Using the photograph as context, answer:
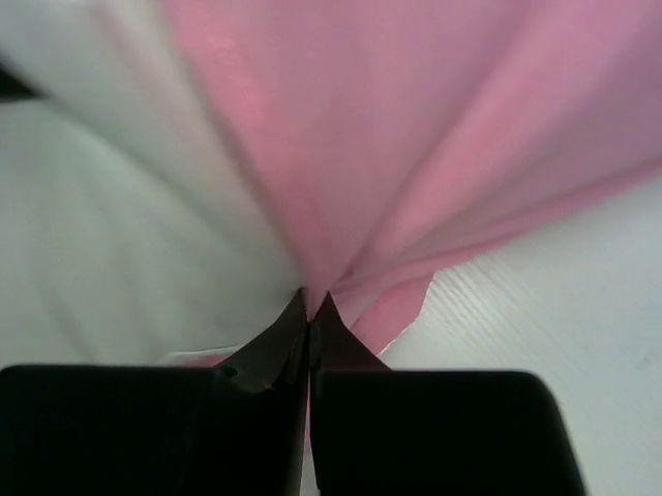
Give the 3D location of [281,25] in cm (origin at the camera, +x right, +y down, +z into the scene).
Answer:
(-3.3, -15.5, 27.2)

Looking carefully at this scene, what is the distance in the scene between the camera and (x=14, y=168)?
29.1 centimetres

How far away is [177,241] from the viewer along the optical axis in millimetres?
290

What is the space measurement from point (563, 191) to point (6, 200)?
1.284ft

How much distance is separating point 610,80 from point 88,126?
35.2cm

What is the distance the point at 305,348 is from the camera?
98 mm

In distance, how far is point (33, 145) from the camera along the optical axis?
0.290m

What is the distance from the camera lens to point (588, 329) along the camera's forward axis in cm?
26.1

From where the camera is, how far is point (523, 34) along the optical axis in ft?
0.845

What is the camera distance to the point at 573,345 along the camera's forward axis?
0.857ft

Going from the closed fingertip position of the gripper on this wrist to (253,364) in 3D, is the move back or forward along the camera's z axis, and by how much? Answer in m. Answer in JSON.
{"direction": "back", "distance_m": 0.069}

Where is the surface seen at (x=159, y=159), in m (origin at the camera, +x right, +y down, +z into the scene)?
(-0.120, -0.066, 0.281)

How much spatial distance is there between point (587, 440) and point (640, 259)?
122 millimetres

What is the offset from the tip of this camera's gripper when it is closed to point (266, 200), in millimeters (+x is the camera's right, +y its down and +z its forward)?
(-39, -53, 132)

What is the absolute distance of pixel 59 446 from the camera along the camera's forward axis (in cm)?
3.0

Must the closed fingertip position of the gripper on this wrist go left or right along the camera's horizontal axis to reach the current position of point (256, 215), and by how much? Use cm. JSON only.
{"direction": "left", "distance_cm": 4.6}

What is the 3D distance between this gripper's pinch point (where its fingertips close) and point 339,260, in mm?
130

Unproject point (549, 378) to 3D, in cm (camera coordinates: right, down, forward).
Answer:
(14.2, 8.1, 26.1)

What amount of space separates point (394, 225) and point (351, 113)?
82mm

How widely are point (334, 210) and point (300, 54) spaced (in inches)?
4.27

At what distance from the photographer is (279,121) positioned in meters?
0.278

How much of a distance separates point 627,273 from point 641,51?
14.0 cm
